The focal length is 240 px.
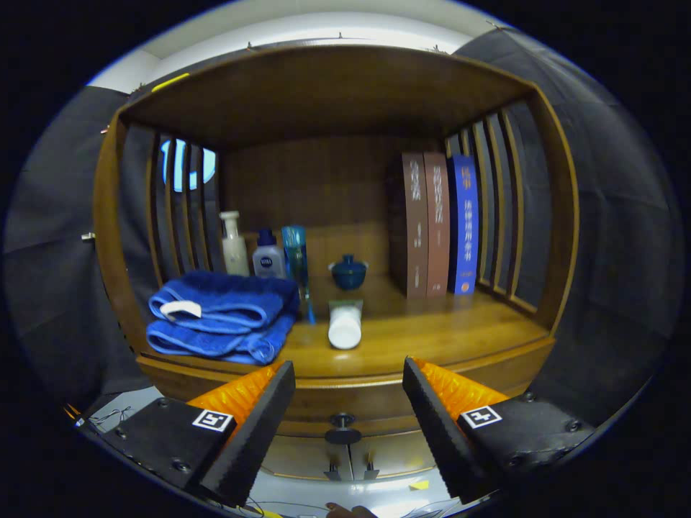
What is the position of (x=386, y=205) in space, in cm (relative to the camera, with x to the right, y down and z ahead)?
(9.0, -13.5, 50.0)

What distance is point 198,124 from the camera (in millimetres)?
271

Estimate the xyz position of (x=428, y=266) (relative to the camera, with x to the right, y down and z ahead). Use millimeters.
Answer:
(135, 13, 368)

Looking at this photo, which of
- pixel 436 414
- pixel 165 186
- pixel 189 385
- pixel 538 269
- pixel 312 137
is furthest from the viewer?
pixel 538 269

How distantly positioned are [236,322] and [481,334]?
0.287 meters

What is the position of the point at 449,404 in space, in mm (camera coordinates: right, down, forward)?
(45, 72, 76)

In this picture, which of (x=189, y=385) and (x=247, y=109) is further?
(x=247, y=109)

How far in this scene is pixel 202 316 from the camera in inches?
9.00

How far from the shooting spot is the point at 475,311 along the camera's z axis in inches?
11.77

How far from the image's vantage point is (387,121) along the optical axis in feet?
1.245

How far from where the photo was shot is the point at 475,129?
0.326 m

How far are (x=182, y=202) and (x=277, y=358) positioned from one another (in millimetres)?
348

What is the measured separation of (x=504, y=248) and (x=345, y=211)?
1.096 feet

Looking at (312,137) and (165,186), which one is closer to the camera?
(165,186)

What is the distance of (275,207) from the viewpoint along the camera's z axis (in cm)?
50.3

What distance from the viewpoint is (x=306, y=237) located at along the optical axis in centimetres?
52.1

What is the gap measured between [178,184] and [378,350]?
1.482 feet

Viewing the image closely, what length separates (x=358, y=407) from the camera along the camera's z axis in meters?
0.183

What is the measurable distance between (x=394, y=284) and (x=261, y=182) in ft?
1.269

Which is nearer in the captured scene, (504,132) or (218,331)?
(218,331)

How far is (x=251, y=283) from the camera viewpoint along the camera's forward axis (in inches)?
12.24

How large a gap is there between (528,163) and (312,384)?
3.252ft

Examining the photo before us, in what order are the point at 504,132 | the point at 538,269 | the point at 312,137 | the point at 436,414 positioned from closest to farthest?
the point at 436,414 → the point at 504,132 → the point at 312,137 → the point at 538,269
